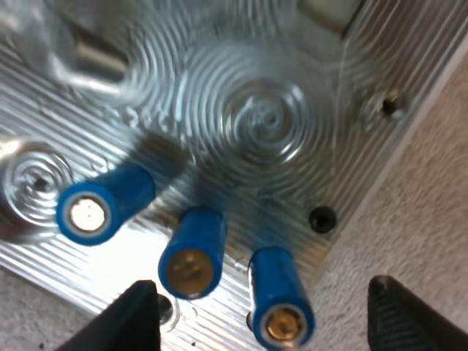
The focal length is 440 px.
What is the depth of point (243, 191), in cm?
16.4
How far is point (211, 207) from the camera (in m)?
0.165
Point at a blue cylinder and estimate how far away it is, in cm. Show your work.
Location: (95, 206)
Edge pixels: (96, 177), (116, 231)
Apparent size = sqrt((116 - 96)**2 + (231 - 177)**2) = 58 px
Physical size ~ 1.7 cm
Depth = focal length * physical size / apparent size = 440 * 1.7 / 58 = 12.9 cm
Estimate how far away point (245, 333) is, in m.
0.171
